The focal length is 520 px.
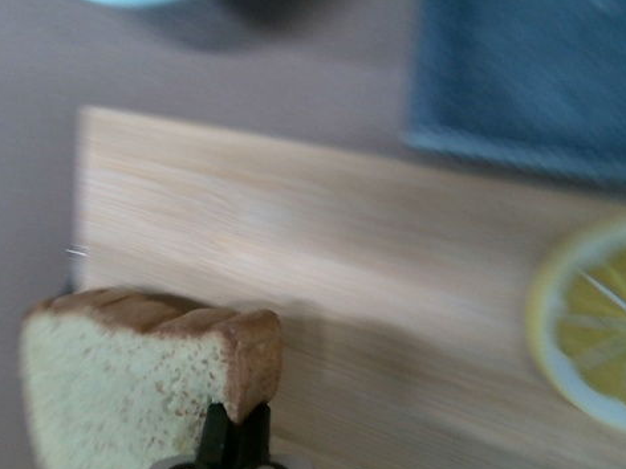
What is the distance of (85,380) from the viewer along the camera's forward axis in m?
0.186

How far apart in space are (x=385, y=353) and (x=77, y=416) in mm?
122

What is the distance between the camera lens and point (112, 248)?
212mm

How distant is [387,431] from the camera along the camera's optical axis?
176 mm

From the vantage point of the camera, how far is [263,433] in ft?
0.452

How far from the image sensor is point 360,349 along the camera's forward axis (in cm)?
17.4

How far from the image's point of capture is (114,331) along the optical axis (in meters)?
0.173

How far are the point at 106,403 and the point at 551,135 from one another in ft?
0.562

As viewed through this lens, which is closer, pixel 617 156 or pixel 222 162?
pixel 617 156

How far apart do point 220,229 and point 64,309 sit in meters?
0.067

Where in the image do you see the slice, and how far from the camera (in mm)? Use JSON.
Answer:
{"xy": [130, 375], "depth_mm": 172}

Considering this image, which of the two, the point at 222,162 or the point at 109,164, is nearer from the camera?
the point at 222,162

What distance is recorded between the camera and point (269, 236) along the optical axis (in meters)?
0.181

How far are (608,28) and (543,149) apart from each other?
0.033m

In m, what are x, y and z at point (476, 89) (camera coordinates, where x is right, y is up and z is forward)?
(0.047, 0.042, 0.152)

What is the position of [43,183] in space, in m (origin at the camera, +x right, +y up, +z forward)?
(-0.131, 0.025, 0.240)

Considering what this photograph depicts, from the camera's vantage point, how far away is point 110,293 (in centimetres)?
20.2

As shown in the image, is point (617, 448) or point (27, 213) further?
point (27, 213)
